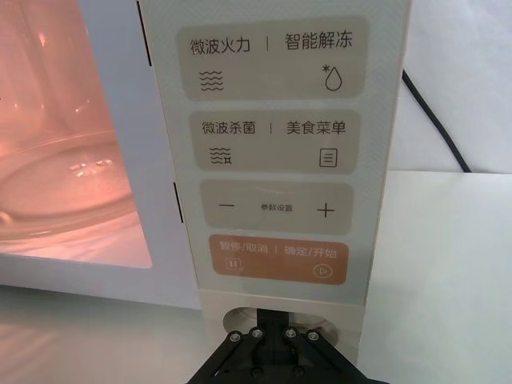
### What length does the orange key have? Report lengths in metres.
0.059 metres

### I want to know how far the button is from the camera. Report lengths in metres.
0.141 metres

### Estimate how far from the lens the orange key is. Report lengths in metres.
0.136 metres

